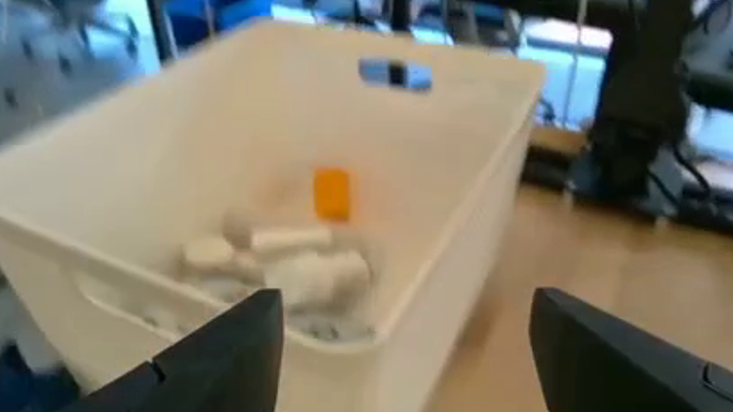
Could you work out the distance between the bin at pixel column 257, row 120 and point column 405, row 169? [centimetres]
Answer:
16.7
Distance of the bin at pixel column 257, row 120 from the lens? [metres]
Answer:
0.621
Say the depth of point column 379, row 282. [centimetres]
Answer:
58.6
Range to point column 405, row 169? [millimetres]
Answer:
603
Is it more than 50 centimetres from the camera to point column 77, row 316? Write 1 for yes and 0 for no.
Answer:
0
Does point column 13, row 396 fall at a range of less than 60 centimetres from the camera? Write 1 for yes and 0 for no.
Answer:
1
